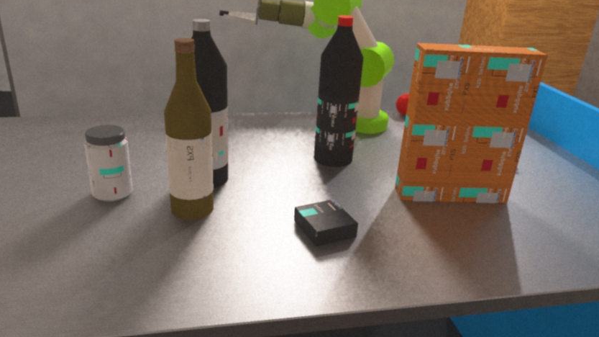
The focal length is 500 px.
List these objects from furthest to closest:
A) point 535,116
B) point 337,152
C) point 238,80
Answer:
point 238,80, point 535,116, point 337,152

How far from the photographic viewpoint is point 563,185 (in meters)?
1.07

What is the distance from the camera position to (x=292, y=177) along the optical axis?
1035mm

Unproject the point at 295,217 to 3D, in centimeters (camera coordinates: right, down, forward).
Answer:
(-0.8, 8.5, 87.3)

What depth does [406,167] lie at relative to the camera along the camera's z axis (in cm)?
93.7

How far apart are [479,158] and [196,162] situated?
52.1 centimetres

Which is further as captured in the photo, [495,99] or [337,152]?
[337,152]

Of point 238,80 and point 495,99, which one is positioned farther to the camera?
point 238,80

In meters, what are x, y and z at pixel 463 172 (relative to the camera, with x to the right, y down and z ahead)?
(0.311, 0.008, 0.947)

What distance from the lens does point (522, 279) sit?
0.77m

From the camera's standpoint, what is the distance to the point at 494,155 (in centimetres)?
93.5

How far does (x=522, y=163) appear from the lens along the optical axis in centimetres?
116.6

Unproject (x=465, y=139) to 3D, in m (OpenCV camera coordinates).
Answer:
(0.305, -0.053, 0.917)

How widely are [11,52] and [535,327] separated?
5.663 ft

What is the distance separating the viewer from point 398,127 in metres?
1.33

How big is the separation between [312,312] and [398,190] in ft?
1.30

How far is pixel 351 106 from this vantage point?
1.04 meters

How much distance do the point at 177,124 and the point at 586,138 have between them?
3.156 ft

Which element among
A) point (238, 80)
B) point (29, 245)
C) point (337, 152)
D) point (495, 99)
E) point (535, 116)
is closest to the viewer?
point (29, 245)

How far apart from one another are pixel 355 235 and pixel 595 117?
0.71 m

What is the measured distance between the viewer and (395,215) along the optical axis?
0.92m

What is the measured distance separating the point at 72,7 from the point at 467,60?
3.887ft
